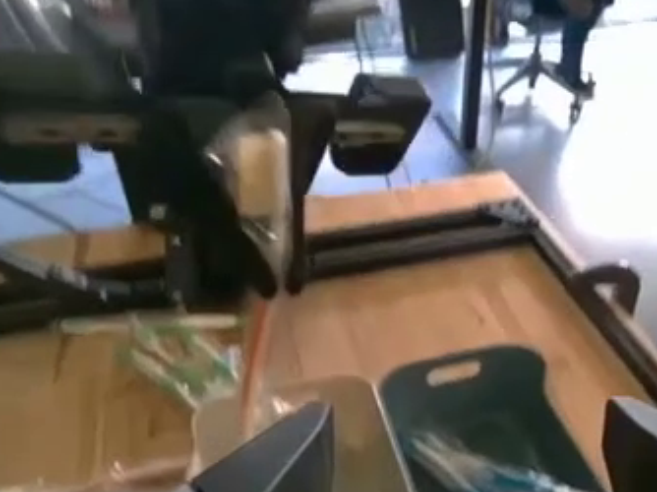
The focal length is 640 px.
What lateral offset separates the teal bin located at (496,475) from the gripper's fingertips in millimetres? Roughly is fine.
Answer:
47 to the right
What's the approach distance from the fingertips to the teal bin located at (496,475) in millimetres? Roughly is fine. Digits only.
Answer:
310
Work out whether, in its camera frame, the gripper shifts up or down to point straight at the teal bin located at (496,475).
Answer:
down
